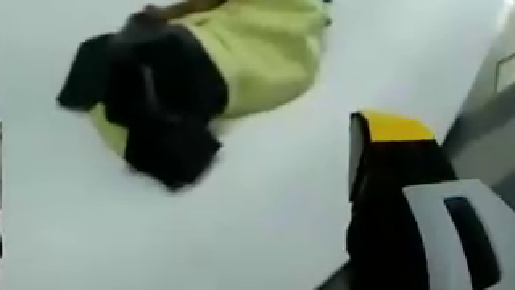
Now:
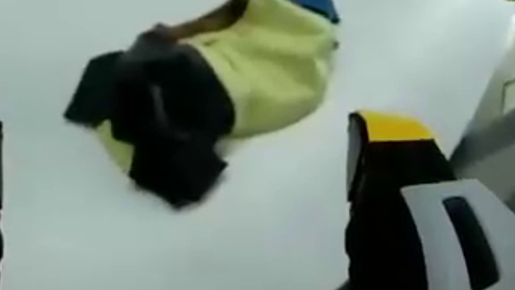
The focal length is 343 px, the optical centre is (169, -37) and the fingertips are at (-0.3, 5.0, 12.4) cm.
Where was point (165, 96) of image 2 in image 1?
[156, 78]
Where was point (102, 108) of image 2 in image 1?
[94, 91]
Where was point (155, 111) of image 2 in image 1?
[146, 94]
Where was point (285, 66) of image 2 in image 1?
[276, 44]
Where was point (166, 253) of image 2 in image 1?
[163, 237]
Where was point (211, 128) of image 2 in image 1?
[203, 109]
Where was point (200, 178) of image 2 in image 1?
[194, 159]
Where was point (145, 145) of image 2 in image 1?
[138, 128]
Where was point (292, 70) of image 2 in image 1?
[282, 47]
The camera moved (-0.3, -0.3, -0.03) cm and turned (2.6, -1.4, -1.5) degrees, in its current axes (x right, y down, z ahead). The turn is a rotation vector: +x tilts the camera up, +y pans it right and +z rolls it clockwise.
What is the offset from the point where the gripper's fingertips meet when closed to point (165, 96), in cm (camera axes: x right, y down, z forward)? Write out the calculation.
Match in image 1: (156, 78)
Lens distortion: small
With the camera's turn undone = (156, 78) rotated by (-2.6, 1.4, 1.5) degrees = (161, 95)
Disparity in x = 161 - 165 = -4 px, too small to triangulate
Estimated depth ~ 25.0 cm
Right of the camera ~ -0.3 cm
Down from the camera ~ 10.2 cm
From the fingertips = (right, down, depth) - fingertips = (-0.3, 10.2, 25.0) - (-0.3, 5.0, 12.4) = (0.0, 5.2, 12.6) cm
Between the fingers? no
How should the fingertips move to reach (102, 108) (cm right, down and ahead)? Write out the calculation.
Match in image 1: (94, 91)
Lens distortion: too large to triangulate
Estimated depth ~ 29.1 cm
Right of the camera ~ -6.2 cm
Down from the camera ~ 13.3 cm
From the fingertips = (right, down, depth) - fingertips = (-6.2, 13.3, 29.1) - (-0.3, 5.0, 12.4) = (-5.9, 8.3, 16.7) cm
Between the fingers? no
